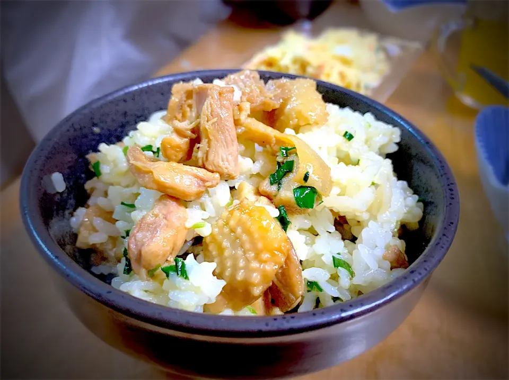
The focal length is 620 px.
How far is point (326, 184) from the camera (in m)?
0.191
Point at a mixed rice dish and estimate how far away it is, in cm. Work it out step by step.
Position in the image: (248, 200)
Opposite edges: (73, 214), (415, 195)
Apparent size = √((415 - 73)² + (214 - 195)²) = 343 px
Physical size ≈ 10.6 cm
Distance = focal length · physical size / apparent size = 620 · 10.6 / 343 = 19.2 cm
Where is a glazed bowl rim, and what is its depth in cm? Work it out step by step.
Position in the image: (217, 320)
Opposite edges: (29, 234), (446, 250)
Apparent size = √((446 - 29)² + (250 - 234)²) = 417 px
Physical size ≈ 10.5 cm
Distance = focal length · physical size / apparent size = 620 · 10.5 / 417 = 15.6 cm
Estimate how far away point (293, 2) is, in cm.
46.1
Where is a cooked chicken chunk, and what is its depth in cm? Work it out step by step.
Position in the image: (246, 252)
Opposite edges: (241, 308), (251, 201)
Apparent size = √((251 - 241)² + (308 - 201)²) = 107 px
Physical size ≈ 3.0 cm
Distance = focal length · physical size / apparent size = 620 · 3.0 / 107 = 17.4 cm
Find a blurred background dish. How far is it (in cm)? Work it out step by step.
Position in the image: (334, 56)
Opposite edges: (253, 56), (419, 50)
Apparent size = √((419 - 253)² + (56 - 50)²) = 166 px
Physical size ≈ 10.0 cm
Distance = focal length · physical size / apparent size = 620 · 10.0 / 166 = 37.3 cm
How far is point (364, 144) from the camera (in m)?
0.215
